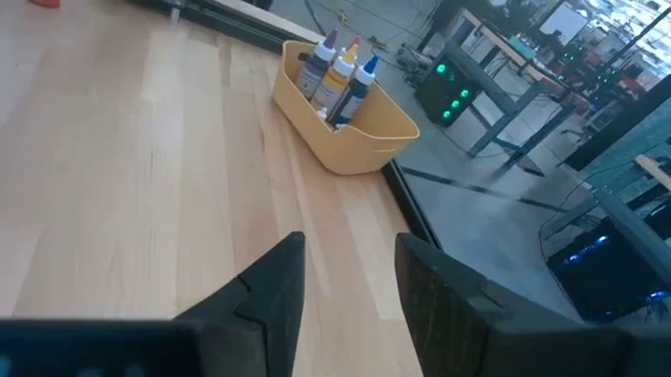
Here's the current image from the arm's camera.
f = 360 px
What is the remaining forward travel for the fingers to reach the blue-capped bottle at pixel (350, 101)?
44.2 centimeters

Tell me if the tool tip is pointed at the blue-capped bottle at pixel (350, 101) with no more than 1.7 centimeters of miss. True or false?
False

